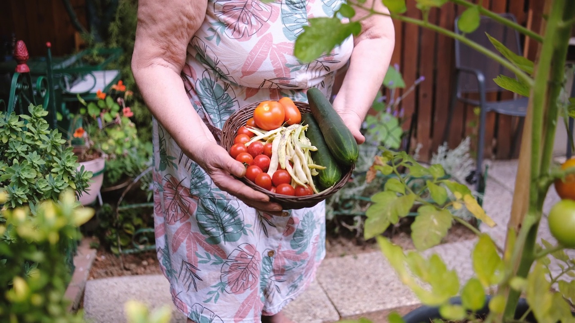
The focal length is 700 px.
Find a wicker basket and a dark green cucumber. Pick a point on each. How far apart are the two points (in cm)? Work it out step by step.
Wicker basket: pixel (276, 198), depth ≈ 142.9 cm
Dark green cucumber: pixel (333, 128), depth ≈ 152.6 cm
Difference in the image plane ≈ 19.0 cm
Depth difference = 152.6 - 142.9 = 9.7 cm
Total distance = √(difference in the image plane² + depth difference²) = √(19.0² + 9.7²) = 21.3 cm
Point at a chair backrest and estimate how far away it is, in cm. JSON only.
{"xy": [480, 58], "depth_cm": 305.6}
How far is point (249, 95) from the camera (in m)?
1.616
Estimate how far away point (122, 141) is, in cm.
240.3
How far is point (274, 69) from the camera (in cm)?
153.2
